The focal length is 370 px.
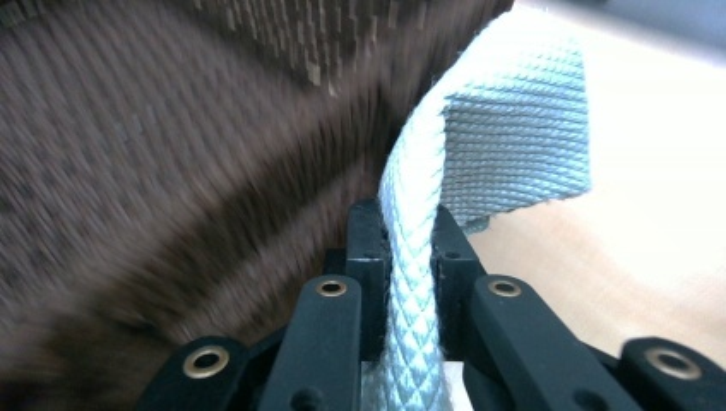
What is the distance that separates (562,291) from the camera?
19.2 centimetres

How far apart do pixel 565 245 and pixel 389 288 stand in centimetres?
16.7

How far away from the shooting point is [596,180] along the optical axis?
0.23m

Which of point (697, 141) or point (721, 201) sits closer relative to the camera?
point (721, 201)

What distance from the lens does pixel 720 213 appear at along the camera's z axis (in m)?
0.22

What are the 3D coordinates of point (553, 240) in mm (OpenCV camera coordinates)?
(108, 20, 210)

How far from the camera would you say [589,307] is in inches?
7.39

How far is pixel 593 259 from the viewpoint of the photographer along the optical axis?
0.668 ft

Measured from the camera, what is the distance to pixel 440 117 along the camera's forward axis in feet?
0.30

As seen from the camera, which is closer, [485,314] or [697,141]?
[485,314]

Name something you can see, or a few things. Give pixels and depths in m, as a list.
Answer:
- pale woven strap (410, 283): 0.079 m

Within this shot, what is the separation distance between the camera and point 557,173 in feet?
0.43

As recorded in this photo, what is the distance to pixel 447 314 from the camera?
0.260 feet

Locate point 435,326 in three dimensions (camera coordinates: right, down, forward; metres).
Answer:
(0.015, 0.025, 0.077)

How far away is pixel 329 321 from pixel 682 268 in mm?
228

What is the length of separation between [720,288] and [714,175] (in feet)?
0.28

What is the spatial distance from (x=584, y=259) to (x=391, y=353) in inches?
6.81

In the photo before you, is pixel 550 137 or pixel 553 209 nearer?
pixel 550 137
